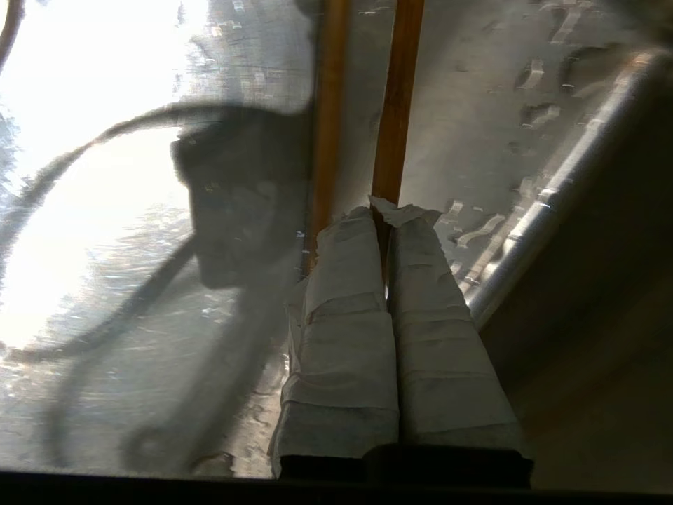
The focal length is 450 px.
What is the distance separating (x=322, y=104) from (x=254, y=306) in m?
0.078

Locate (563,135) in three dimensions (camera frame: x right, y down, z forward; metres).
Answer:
(0.090, -0.046, 0.177)

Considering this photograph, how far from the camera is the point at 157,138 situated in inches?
5.60

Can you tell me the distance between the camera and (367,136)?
159mm

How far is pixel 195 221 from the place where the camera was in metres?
0.155

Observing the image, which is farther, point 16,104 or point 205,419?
point 205,419

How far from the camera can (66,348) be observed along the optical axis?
0.522 feet

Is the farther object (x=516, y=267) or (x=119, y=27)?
(x=516, y=267)

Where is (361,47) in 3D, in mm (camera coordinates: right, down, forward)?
(8, -67, 146)

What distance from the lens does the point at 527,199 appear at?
18.4 cm

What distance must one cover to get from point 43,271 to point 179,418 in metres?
0.077

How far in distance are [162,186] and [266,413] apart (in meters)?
0.104

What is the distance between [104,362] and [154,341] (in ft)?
0.063

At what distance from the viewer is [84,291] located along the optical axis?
154 millimetres

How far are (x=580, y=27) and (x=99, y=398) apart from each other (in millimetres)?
223

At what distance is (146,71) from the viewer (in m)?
0.134

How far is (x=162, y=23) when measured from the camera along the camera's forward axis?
0.130 meters

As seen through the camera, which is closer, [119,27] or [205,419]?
[119,27]

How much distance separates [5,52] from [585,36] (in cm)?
18.7

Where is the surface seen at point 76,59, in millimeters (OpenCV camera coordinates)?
(-75, -55, 129)

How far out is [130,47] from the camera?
0.131 metres
